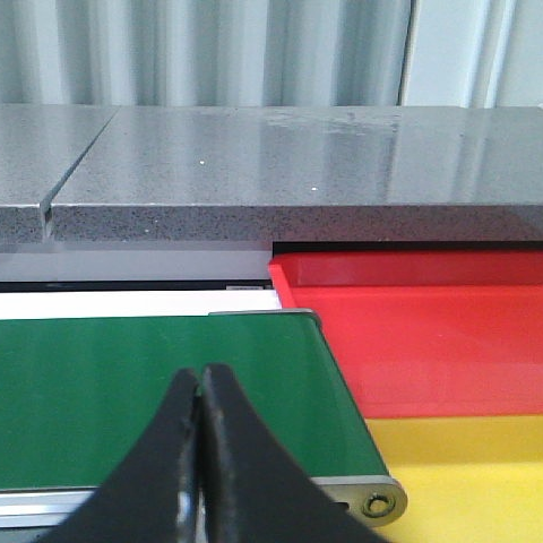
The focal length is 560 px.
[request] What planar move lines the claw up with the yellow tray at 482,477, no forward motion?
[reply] Right by 0.168 meters, down by 0.174 meters.
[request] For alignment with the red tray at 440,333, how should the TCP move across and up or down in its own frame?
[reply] Right by 0.206 meters, down by 0.163 meters.
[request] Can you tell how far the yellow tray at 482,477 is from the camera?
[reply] 0.342 meters.
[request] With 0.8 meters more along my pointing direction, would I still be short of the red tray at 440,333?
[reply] No.
